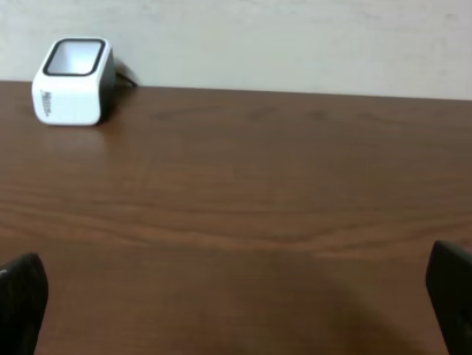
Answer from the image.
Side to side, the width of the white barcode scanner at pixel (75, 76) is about 105 millimetres.
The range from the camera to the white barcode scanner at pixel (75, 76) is 477 millimetres.
